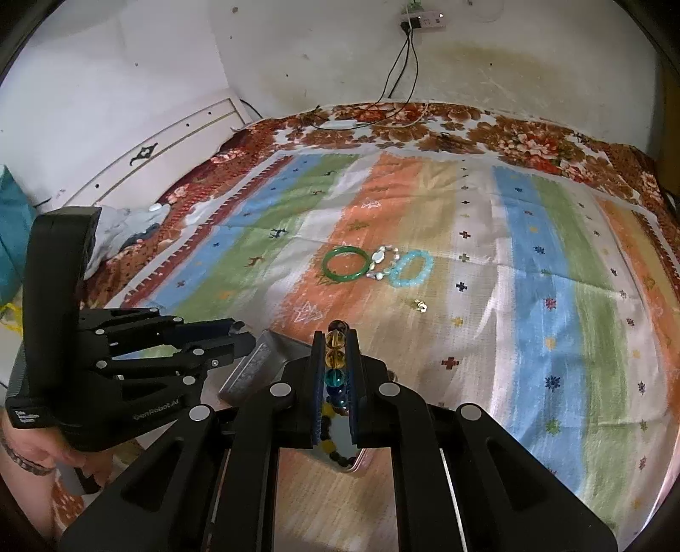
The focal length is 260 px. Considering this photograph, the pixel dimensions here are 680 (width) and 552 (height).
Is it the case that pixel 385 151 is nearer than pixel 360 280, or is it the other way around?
pixel 360 280

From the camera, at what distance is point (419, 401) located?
0.073 metres

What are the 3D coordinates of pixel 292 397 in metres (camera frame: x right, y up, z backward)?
(-0.015, -0.037, -0.075)

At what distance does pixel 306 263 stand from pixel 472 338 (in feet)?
0.887

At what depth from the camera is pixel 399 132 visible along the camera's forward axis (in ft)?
2.534

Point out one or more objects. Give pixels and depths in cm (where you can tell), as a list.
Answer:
- white headboard [169,148]: 81.2 cm
- multicoloured bead bracelet [334,361]

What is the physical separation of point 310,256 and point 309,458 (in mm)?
304

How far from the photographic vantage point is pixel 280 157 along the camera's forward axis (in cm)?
80.2

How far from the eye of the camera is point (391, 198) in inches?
20.12

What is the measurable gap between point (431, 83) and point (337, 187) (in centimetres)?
67.9

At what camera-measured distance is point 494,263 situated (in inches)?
13.48

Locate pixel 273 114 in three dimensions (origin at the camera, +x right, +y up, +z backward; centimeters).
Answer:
(-33.1, 82.6, -110.7)

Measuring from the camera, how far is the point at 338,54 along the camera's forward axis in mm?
783

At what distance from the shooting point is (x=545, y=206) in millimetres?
426

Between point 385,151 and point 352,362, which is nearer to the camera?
point 352,362

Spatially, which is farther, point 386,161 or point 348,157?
point 348,157

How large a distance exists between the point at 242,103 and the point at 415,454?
4.915ft

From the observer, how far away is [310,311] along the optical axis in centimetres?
34.7
